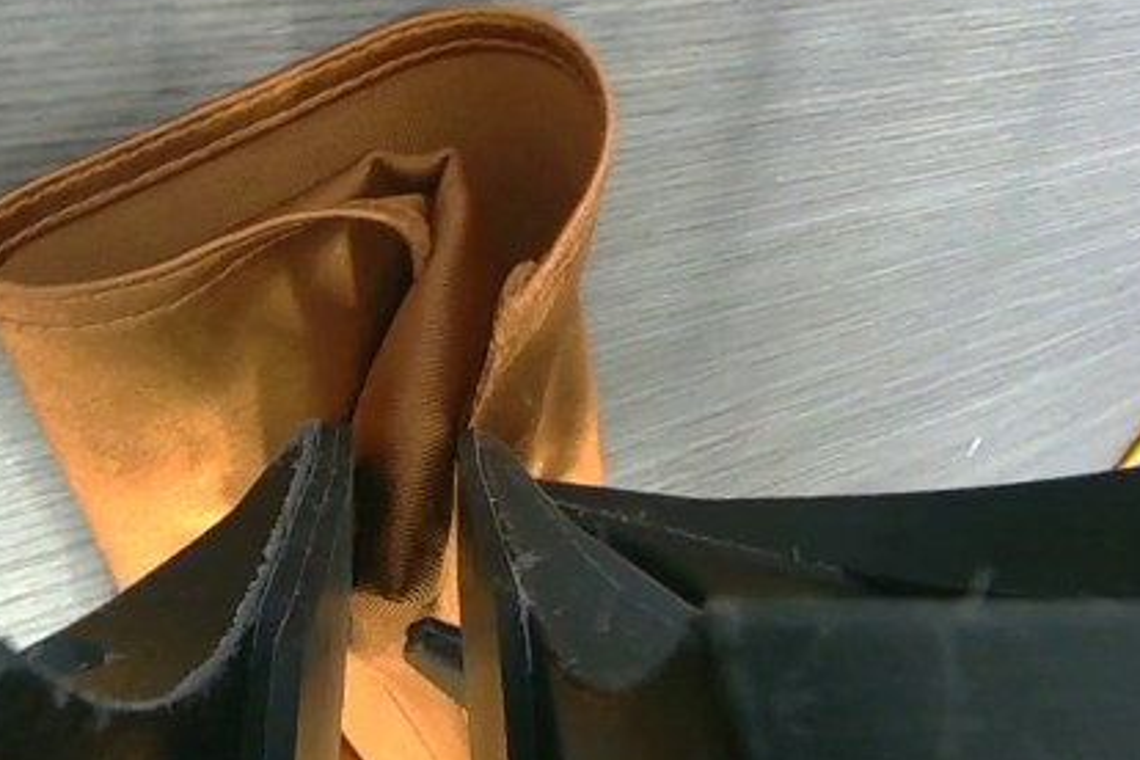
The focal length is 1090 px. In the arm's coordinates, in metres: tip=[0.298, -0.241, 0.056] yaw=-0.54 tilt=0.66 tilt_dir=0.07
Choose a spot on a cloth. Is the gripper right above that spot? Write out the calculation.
Cloth: at (351, 240)
Spot straight below the gripper: (360, 408)
Gap right in the image: about 0.006 m
Gap up in the image: about 0.020 m
Image right, in the arm's axes = (cos(yaw), sin(yaw)) = (cos(-0.54), sin(-0.54)) = (0.858, -0.514)
Image up, in the arm's axes = (-sin(yaw), cos(yaw)) = (0.514, 0.858)
Move = gap right * image right + gap up * image up = 0.006 * (0.858, -0.514) + 0.020 * (0.514, 0.858) = (0.015, 0.014) m
New position = tip + move = (0.298, -0.241) + (0.015, 0.014) = (0.313, -0.227) m
Length of the move = sqrt(0.015^2 + 0.014^2) = 0.021 m
Lined up (within 0.02 m)? 0.021 >= 0.02, so no
